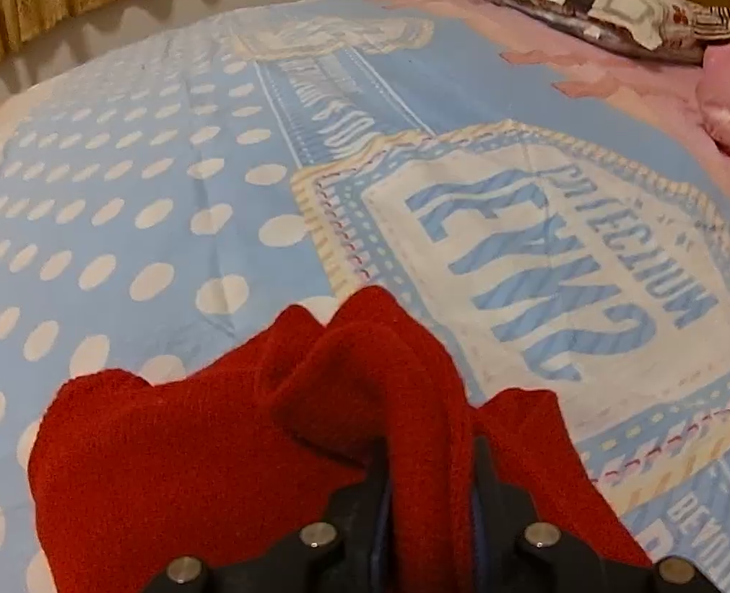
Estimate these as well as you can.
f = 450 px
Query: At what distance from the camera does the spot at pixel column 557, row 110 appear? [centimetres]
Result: Roughly 40.7 centimetres from the viewpoint.
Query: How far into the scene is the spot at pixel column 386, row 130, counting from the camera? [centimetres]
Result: Close to 36.2 centimetres.
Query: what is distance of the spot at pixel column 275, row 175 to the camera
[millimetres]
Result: It's about 319 millimetres away.
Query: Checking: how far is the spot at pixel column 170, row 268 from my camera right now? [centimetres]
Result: That's 25.8 centimetres.
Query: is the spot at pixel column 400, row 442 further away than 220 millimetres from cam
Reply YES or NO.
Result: NO
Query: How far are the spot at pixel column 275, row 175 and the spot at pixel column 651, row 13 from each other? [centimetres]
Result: Looks like 74.0 centimetres.
